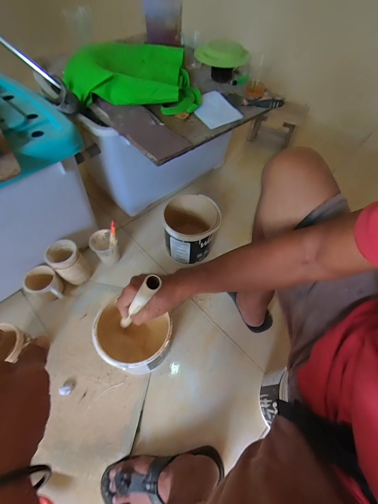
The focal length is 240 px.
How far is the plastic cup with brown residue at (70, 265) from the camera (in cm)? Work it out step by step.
Edges: (51, 244), (88, 280)
Actual size ≈ 16.6 cm
Size in pixels = √((88 - 51)² + (280 - 244)²) = 52 px
Distance from the camera = focal length · actual size / size in pixels = 240 · 16.6 / 52 = 76.6 cm
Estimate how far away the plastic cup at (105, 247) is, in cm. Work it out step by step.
Edges: (94, 232), (118, 261)
Actual size ≈ 13.0 cm
Size in pixels = √((118 - 94)² + (261 - 232)²) = 38 px
Distance from the camera = focal length · actual size / size in pixels = 240 · 13.0 / 38 = 82.1 cm
